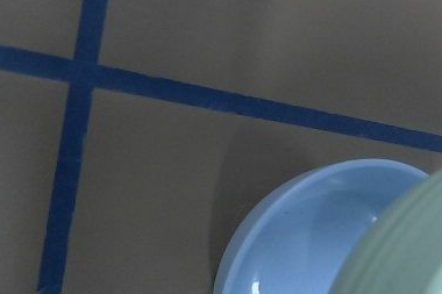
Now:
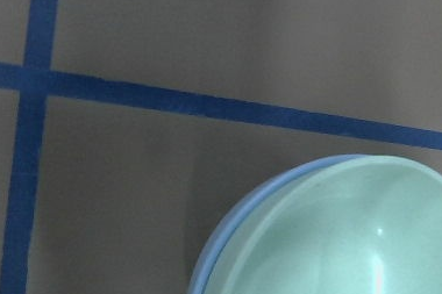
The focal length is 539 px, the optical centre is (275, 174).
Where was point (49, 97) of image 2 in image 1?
[95, 89]
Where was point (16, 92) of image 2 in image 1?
[66, 84]
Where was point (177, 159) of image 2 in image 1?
[208, 153]
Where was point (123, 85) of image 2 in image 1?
[163, 81]
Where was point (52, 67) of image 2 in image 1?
[100, 62]
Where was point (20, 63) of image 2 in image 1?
[70, 57]
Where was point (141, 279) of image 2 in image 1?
[170, 263]
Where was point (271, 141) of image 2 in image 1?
[294, 139]
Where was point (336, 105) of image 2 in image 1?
[355, 108]
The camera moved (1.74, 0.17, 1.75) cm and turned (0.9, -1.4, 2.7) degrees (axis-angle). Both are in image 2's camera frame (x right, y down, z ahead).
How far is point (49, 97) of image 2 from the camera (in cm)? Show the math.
In image 1: (95, 89)
Lens distortion: small
Without the rotation = (95, 89) rotated by (-0.9, 1.4, -2.7) degrees = (106, 106)
Parallax in x = 106 - 49 = 57 px
Pixels from centre = 106 - 275 = -169 px
Depth = (focal length × move right - pixels from centre × move ahead) / parallax = (539 × 1.74 - (-169) × 1.75) / 57 = (937.86 - (-295.75)) / 57 = 1233.61 / 57 = 21.6 cm
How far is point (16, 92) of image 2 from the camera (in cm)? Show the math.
In image 1: (66, 84)
Lens distortion: small
Without the rotation = (66, 84) rotated by (-0.9, 1.4, -2.7) degrees = (78, 103)
Parallax in x = 78 - 16 = 62 px
Pixels from centre = 78 - 275 = -197 px
Depth = (focal length × move right - pixels from centre × move ahead) / parallax = (539 × 1.74 - (-197) × 1.75) / 62 = (937.86 - (-344.75)) / 62 = 1282.61 / 62 = 20.7 cm
